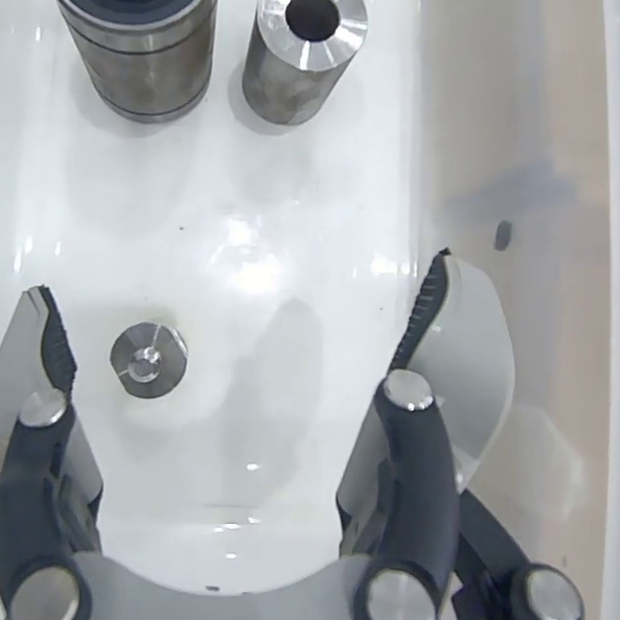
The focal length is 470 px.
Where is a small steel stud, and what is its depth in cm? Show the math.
Location: (148, 359)
Endpoints: (131, 325), (168, 392)
Span in the image = sqrt((168 - 131)^2 + (392 - 325)^2) = 77 px
True span ≈ 2.9 cm
Distance from the camera = focal length * true span / span in the image = 470 * 2.9 / 77 = 17.7 cm
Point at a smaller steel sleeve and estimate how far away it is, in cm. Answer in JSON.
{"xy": [304, 45], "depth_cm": 15.3}
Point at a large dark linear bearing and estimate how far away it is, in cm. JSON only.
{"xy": [132, 24], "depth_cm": 13.1}
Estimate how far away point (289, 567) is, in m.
0.197
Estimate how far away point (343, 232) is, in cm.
20.4
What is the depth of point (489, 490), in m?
0.157
